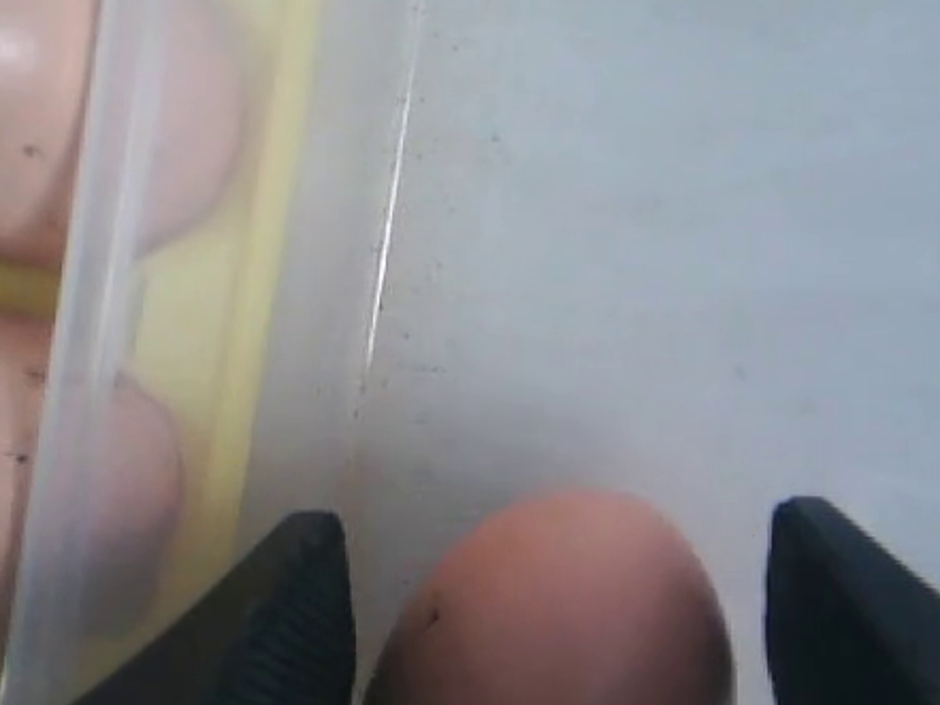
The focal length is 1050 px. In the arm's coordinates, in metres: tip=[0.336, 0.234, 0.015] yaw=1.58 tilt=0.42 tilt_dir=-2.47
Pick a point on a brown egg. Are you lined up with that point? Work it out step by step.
Brown egg: pixel (550, 699)
Going straight down, the gripper lands at: (558, 583)
Gap right in the picture: about 0.005 m
Gap up in the picture: about -0.002 m
Picture right, in the arm's axes = (cos(yaw), sin(yaw)) = (cos(1.58), sin(1.58)) = (-0.009, 1.000)
Picture up, in the arm's axes = (-sin(yaw), cos(yaw)) = (-1.000, -0.009)
Move = gap right * picture right + gap up * picture up = 0.005 * (-0.009, 1.000) + (-0.002) * (-1.000, -0.009) = (0.002, 0.005) m
Goal = tip + move = (0.336, 0.234) + (0.002, 0.005) = (0.338, 0.239) m
Distance to move = sqrt(0.002^2 + 0.005^2) = 0.005 m
Lined up (within 0.02 m)? 0.005 < 0.02, so yes
